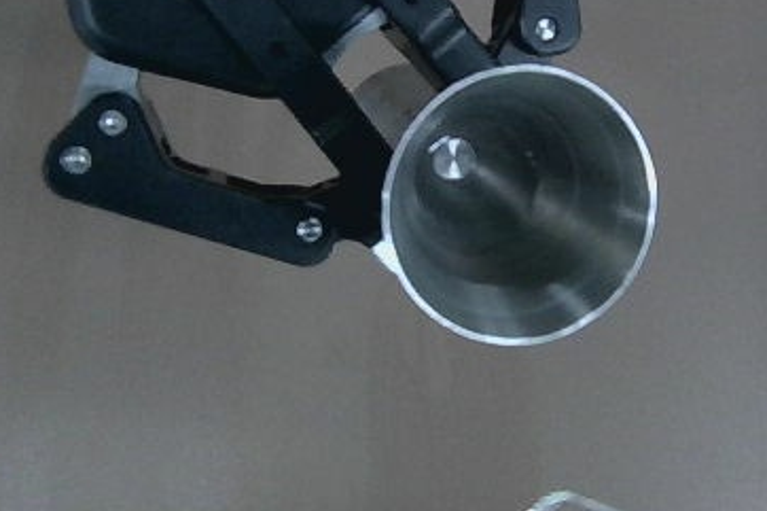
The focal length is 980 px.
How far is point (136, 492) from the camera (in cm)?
44.6
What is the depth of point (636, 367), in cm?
46.6
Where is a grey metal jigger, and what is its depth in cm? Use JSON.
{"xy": [520, 206], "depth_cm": 21.0}
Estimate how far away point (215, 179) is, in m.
0.21
